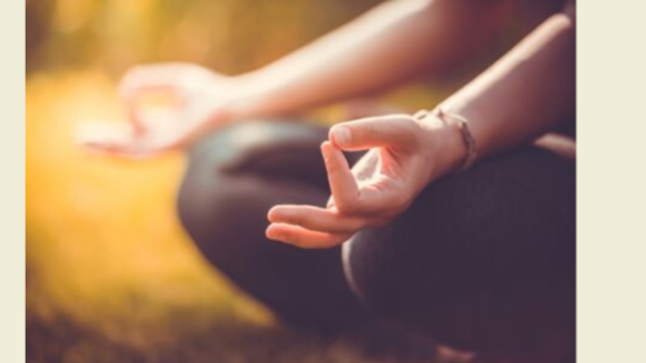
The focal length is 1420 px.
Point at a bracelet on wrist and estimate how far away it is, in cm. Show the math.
Position in the image: (463, 133)
Opposite edges: (434, 109), (477, 157)
Apparent span = sqrt((477 - 434)^2 + (157 - 109)^2) = 64 px
Actual span ≈ 5.2 cm
Depth = focal length * actual span / apparent span = 1420 * 5.2 / 64 = 115.4 cm
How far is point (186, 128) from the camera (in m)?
1.44
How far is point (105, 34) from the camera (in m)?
1.42
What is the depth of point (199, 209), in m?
1.35
